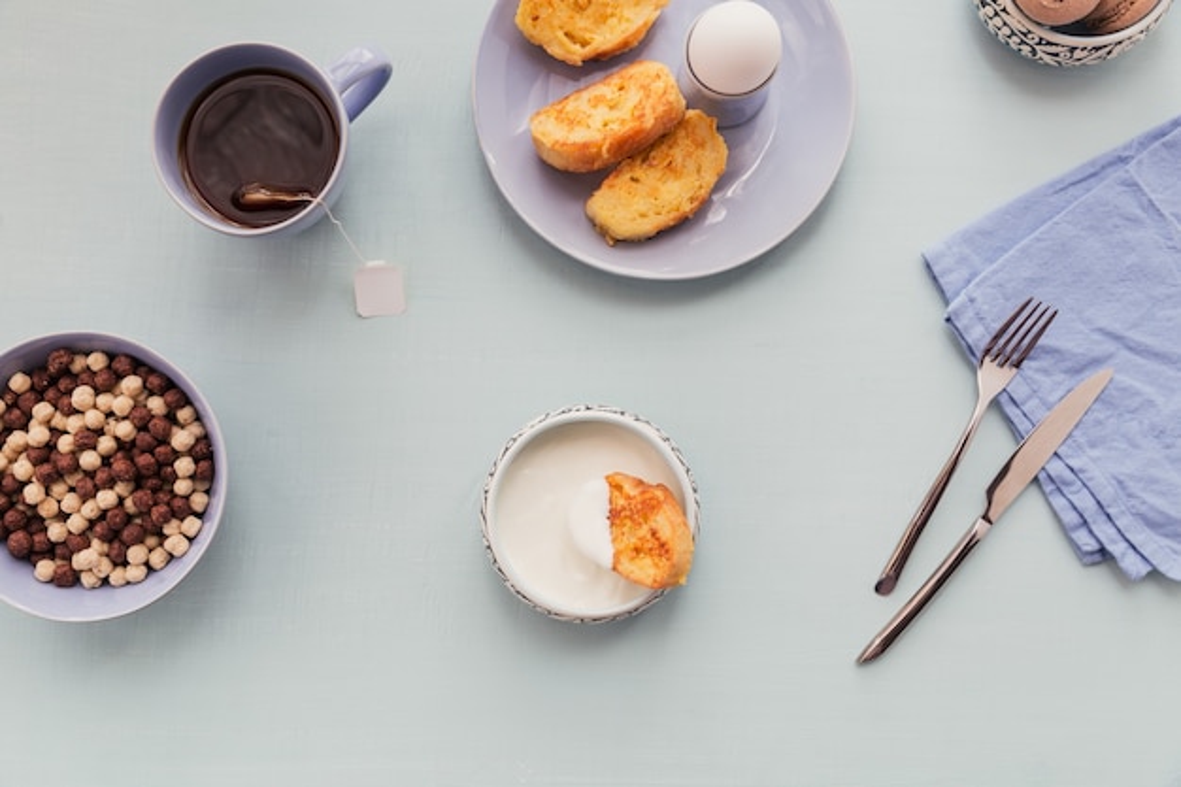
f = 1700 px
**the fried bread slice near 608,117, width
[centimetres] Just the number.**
4.2

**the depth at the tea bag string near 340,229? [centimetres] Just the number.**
90.7

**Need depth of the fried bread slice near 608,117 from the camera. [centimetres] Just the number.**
89.4

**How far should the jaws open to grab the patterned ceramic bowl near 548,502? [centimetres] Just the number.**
11.9

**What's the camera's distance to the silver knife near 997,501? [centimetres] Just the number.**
91.9

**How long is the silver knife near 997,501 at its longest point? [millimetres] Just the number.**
203

